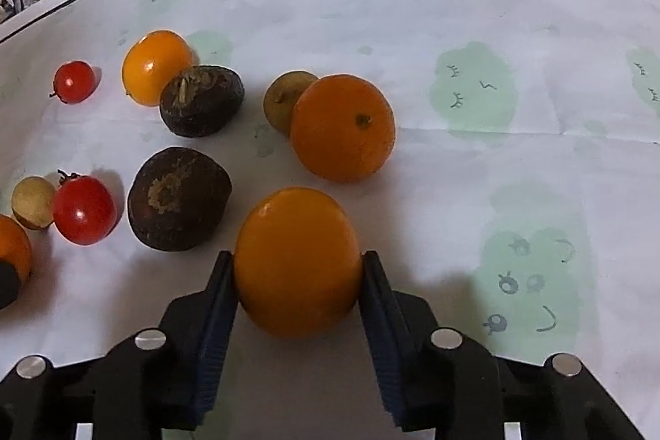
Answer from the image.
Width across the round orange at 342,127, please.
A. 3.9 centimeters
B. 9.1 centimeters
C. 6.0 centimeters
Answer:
A
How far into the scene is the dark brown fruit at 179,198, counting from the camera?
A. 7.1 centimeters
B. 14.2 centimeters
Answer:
B
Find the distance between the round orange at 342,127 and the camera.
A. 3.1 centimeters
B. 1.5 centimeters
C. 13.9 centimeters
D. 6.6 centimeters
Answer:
C
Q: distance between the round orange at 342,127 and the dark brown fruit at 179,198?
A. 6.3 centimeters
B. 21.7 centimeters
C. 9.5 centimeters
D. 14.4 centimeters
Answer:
A
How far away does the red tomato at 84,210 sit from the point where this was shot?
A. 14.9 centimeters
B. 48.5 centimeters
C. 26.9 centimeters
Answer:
A
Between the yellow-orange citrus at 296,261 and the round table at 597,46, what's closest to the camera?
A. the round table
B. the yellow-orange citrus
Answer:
B
